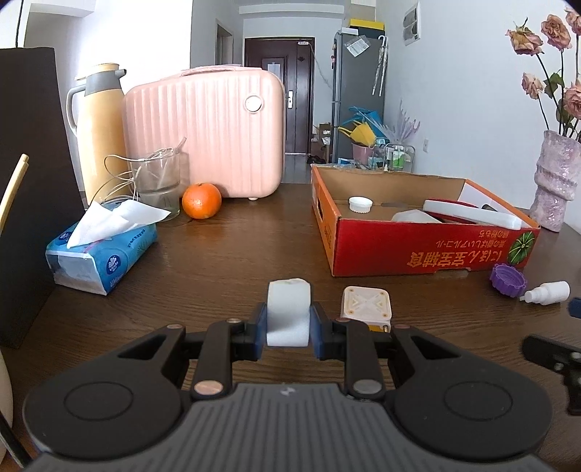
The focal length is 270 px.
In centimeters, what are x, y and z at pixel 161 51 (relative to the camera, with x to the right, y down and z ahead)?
(-127.1, -188.9, 198.2)

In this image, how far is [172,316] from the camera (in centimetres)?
23.4

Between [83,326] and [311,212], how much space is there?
0.368m

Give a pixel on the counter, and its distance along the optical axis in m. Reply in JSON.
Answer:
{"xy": [254, 232], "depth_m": 0.383}

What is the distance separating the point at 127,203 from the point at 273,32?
4.682 m

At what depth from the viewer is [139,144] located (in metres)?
0.420

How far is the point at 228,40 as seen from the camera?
3101 millimetres

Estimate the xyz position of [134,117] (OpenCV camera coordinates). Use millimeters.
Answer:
(-279, -224, 394)

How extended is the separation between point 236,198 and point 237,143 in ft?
0.367

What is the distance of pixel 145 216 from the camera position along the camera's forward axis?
305 millimetres

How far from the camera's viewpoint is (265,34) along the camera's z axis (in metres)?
3.539

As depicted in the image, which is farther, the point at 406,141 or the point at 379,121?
the point at 379,121

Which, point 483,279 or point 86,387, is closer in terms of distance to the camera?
point 86,387

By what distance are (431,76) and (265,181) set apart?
5.729ft

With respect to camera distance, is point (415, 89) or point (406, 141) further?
point (406, 141)

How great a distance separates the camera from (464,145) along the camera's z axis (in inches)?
46.46

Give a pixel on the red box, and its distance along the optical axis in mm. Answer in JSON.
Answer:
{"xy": [429, 251], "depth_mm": 277}

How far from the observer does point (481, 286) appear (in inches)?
10.68

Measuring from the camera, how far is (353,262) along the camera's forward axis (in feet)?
0.928
